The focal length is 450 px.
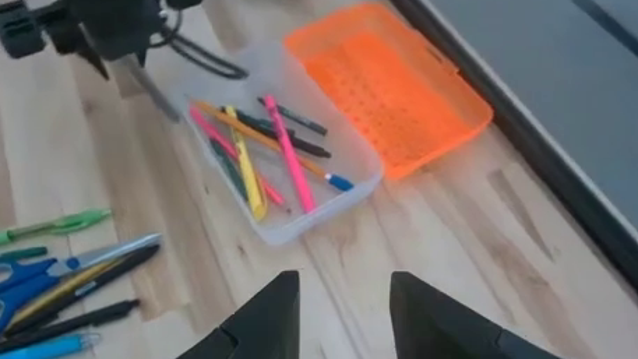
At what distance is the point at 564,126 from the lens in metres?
1.634

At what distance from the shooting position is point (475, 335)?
0.071 meters

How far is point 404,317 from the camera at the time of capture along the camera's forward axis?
0.303ft

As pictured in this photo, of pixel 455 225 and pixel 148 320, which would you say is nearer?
pixel 148 320

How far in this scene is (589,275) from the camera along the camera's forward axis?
40.6cm

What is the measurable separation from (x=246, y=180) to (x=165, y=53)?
0.741ft

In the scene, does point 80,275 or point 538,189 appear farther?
point 538,189

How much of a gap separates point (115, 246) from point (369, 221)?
237 millimetres

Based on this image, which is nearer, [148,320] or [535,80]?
[148,320]

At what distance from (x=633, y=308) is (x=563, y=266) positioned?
0.207 feet

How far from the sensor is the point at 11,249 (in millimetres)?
409

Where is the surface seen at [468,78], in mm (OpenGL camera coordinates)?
(163, 109, -511)

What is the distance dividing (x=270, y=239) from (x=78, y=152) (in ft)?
0.768

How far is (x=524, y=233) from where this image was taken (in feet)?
1.405

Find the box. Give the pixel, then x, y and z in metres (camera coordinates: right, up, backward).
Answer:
(281,159), at (-0.039, 0.019, -0.465)

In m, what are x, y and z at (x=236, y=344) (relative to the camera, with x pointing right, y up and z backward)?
(-0.013, -0.025, -0.067)

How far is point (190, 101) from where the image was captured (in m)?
0.509

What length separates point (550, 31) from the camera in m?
1.901
